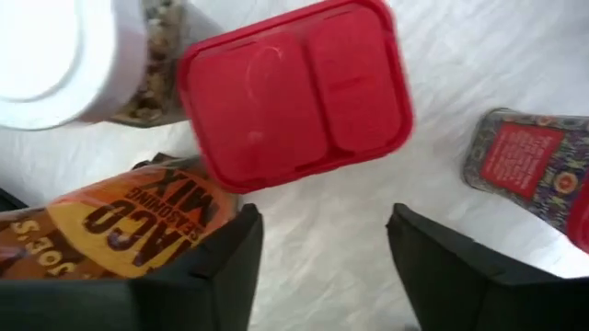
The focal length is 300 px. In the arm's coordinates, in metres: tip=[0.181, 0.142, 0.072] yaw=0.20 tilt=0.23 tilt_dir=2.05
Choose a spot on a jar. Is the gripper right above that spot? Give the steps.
Jar: at (64, 55)
Spot straight below the gripper: (321, 184)
Offset right in the image ≈ -0.060 m
Offset up in the image ≈ 0.050 m
Image right, in the arm's axes = (cos(yaw), sin(yaw)) = (cos(0.20), sin(0.20)) = (0.980, 0.199)
Image up, in the arm's axes = (-sin(yaw), cos(yaw)) = (-0.199, 0.980)
Move = offset right × image right + offset up × image up = -0.060 × (0.980, 0.199) + 0.050 × (-0.199, 0.980) = (-0.069, 0.037) m
Goal = tip + move = (0.181, 0.142) + (-0.069, 0.037) = (0.112, 0.179) m
Length of the move = √((-0.069)² + 0.037²) = 0.078 m
Lined up (within 0.02 m)? 0.078 ≥ 0.02, so no
